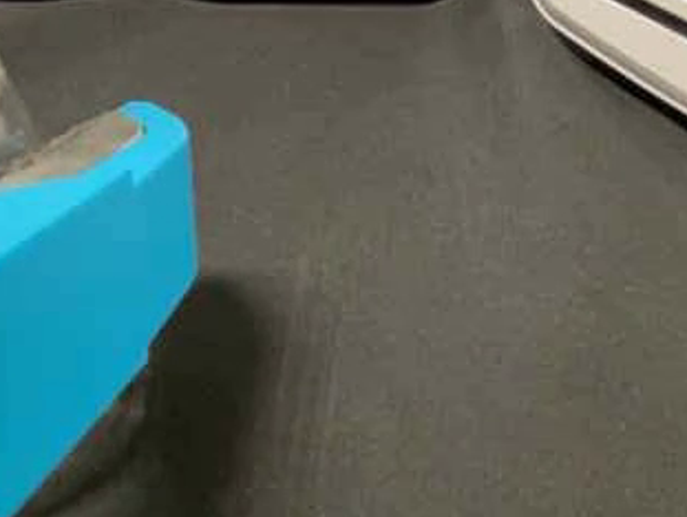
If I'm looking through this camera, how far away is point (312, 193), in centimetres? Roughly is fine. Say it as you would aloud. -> twenty-five centimetres
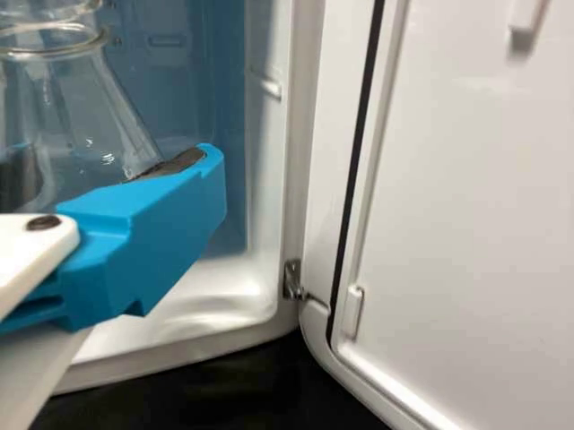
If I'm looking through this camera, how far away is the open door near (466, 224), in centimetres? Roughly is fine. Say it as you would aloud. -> seventeen centimetres
